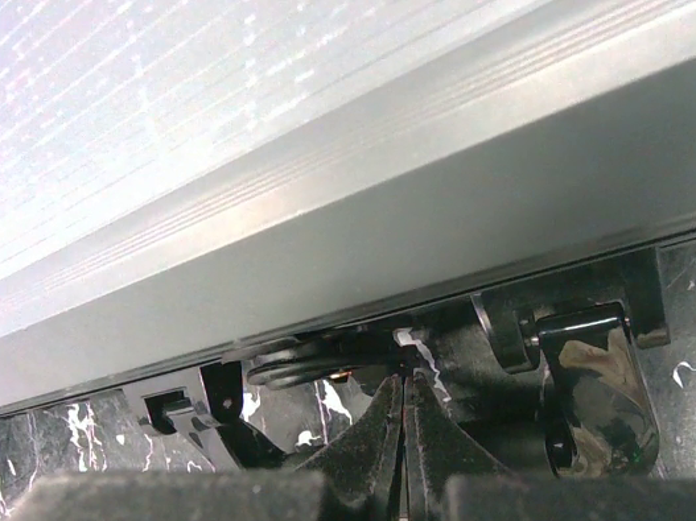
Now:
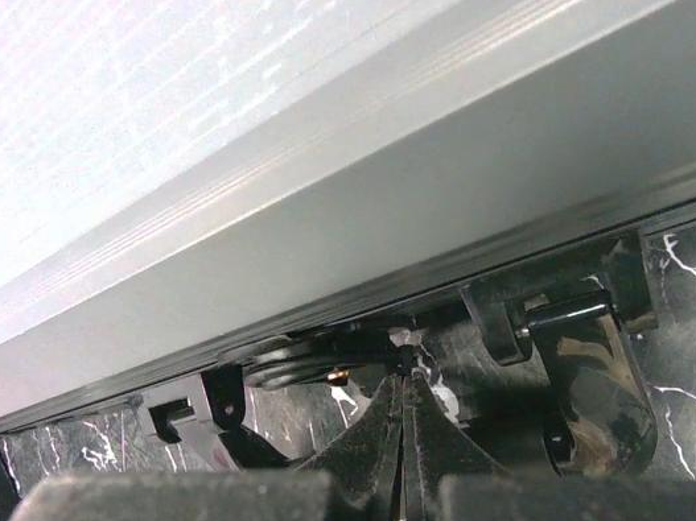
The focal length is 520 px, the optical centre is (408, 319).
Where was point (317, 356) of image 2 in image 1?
moved
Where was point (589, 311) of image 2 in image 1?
moved
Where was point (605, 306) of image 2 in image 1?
moved
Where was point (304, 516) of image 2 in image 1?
on the gripper
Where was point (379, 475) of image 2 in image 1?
on the gripper
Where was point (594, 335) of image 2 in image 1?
moved
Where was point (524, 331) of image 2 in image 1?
moved
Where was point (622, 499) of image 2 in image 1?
on the gripper
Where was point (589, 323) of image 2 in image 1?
moved
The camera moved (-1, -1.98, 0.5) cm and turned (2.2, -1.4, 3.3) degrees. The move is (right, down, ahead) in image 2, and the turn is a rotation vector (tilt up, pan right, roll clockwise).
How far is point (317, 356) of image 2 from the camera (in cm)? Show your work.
Match in image 1: it moved, so can't triangulate
Depth by eye ≈ 12.3 cm
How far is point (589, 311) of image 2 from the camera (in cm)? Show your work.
Match in image 1: it moved, so can't triangulate
Depth by eye ≈ 10.4 cm
